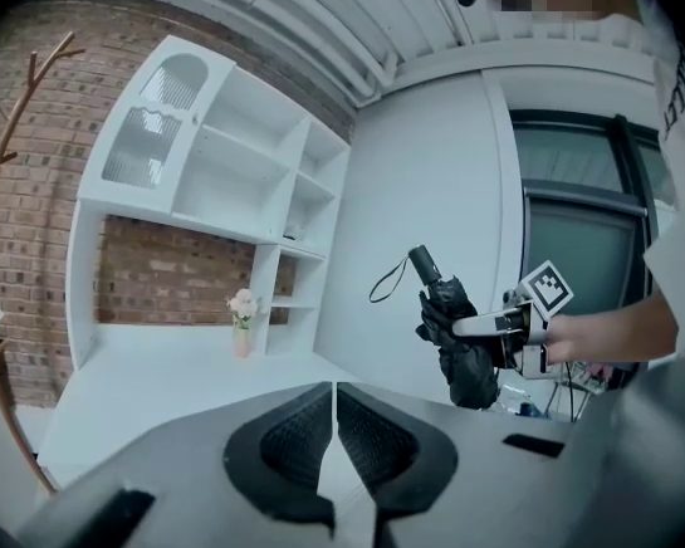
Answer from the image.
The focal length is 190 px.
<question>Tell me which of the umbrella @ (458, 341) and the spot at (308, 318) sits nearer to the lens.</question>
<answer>The umbrella @ (458, 341)</answer>
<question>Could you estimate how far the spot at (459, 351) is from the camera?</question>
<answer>10.4 in</answer>
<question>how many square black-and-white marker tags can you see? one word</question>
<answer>One</answer>
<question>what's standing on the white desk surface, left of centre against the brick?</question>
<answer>a vase of pale flowers</answer>
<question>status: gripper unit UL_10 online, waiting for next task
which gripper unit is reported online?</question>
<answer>UL_10</answer>
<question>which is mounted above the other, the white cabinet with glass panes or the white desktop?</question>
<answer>The white cabinet with glass panes is above the white desktop.</answer>
